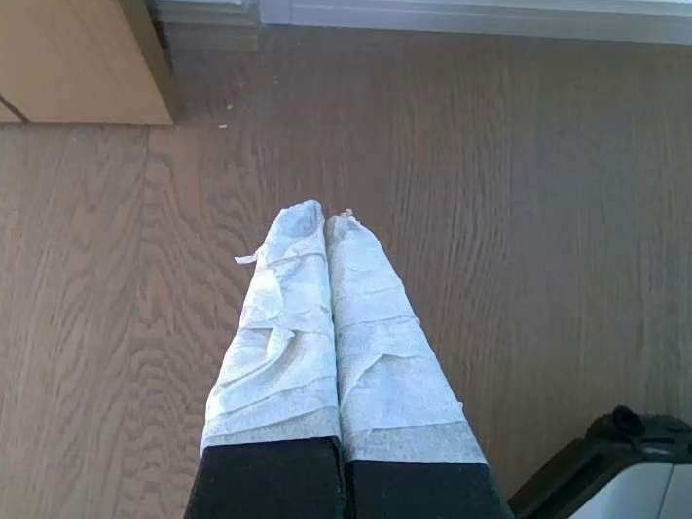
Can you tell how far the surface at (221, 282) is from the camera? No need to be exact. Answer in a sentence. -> Relative to the camera, the surface at (221, 282) sits at a depth of 0.66 metres.
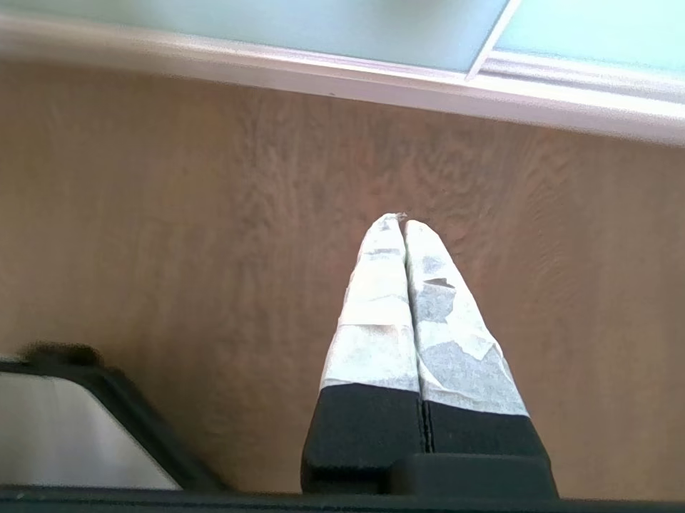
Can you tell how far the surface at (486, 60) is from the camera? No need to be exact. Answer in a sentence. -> Relative to the camera, the surface at (486, 60) sits at a depth of 0.61 metres.
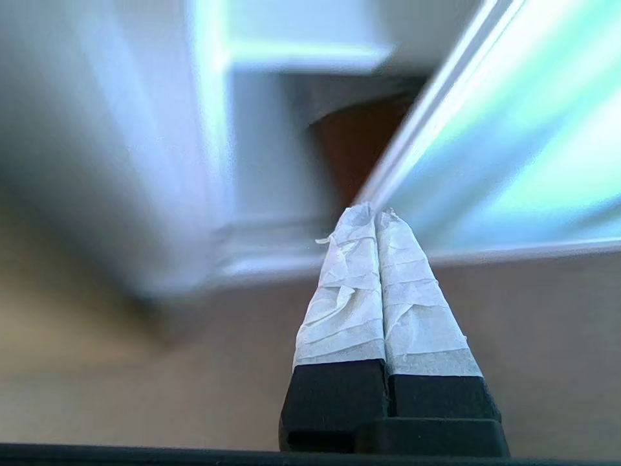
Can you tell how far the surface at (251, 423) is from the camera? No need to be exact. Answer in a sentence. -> Relative to the camera, the surface at (251, 423) sits at a depth of 0.79 metres.
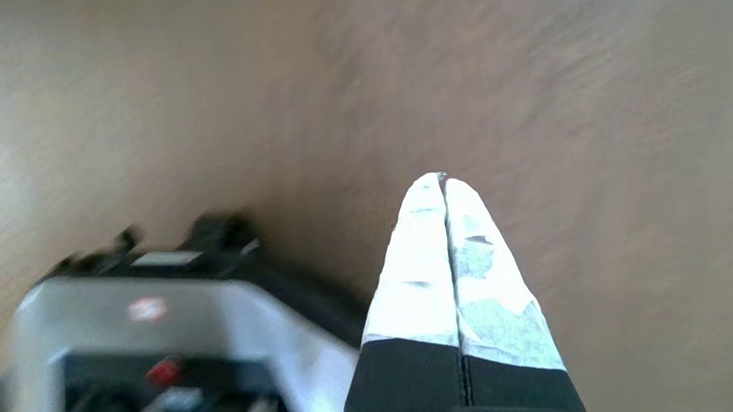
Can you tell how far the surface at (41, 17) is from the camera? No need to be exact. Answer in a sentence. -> Relative to the camera, the surface at (41, 17) sits at a depth of 0.69 metres.
